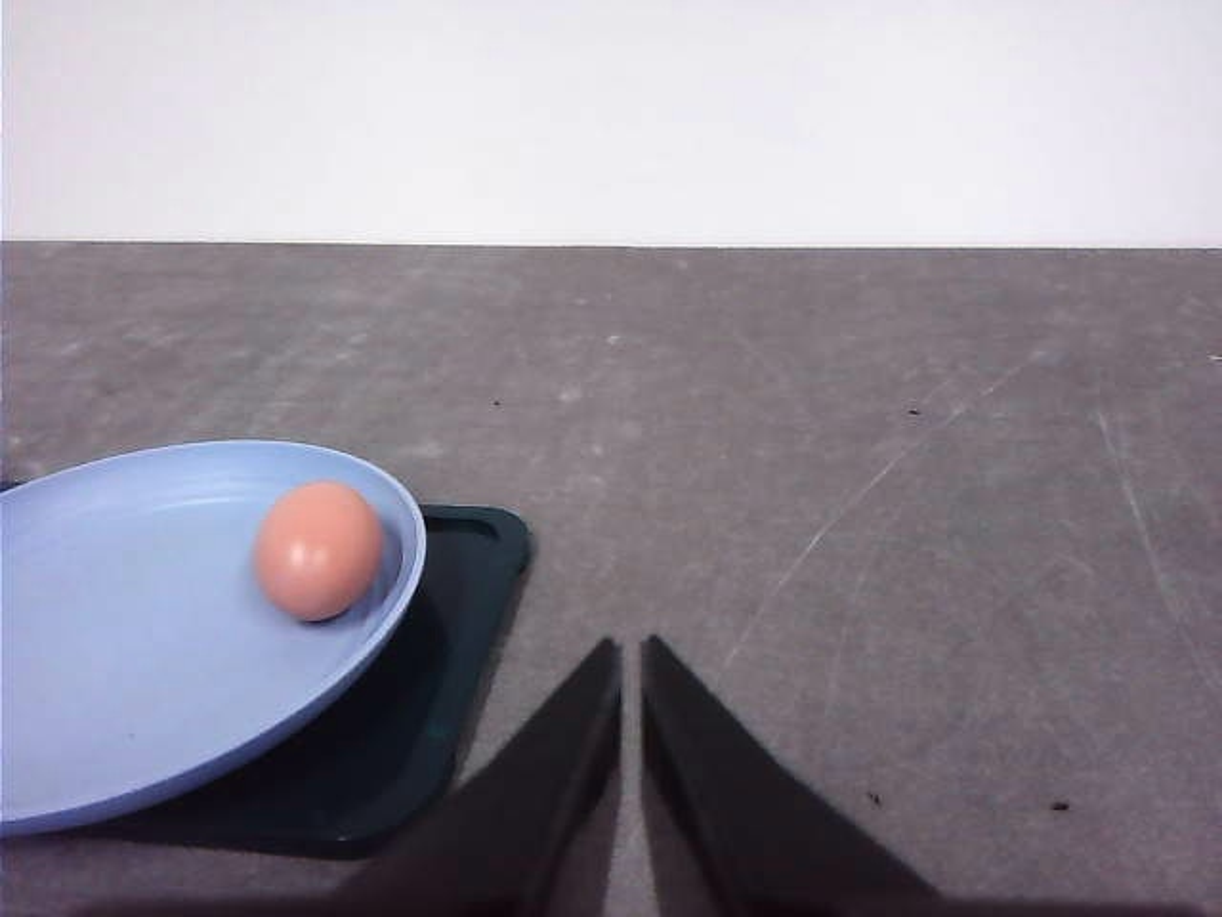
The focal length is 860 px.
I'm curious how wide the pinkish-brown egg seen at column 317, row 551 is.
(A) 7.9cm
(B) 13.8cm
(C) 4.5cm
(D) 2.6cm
C
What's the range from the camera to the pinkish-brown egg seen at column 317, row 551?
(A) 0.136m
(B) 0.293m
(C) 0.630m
B
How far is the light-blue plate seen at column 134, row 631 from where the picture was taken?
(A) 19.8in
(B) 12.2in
B
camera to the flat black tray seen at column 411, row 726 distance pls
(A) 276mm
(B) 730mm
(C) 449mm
A
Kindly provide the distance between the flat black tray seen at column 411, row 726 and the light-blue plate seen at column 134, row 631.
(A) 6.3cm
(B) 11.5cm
B
